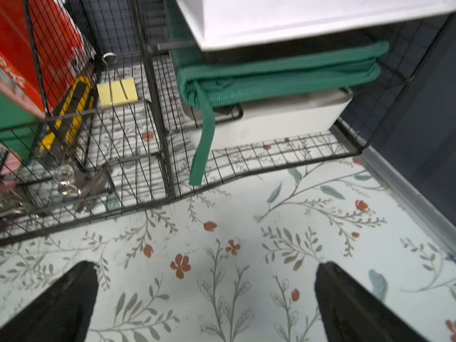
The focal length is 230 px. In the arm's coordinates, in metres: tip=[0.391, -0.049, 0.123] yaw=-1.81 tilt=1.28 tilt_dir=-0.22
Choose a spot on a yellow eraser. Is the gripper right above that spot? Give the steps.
Yellow eraser: pixel (123, 88)
Where the gripper would land: (214, 331)
Gap right in the image ≈ -0.127 m
Gap up in the image ≈ 0.252 m
Image right, in the arm's axes = (cos(yaw), sin(yaw)) = (cos(-1.81), sin(-1.81)) = (-0.237, -0.972)
Image up, in the arm's axes = (-sin(yaw), cos(yaw)) = (0.972, -0.237)
Move = gap right × image right + gap up × image up = -0.127 × (-0.237, -0.972) + 0.252 × (0.972, -0.237) = (0.275, 0.064) m
Goal = tip + move = (0.391, -0.049) + (0.275, 0.064) = (0.666, 0.015) m
Distance to move = √(0.275² + 0.064²) = 0.282 m
Lined up (within 0.02 m)? 0.282 ≥ 0.02, so no
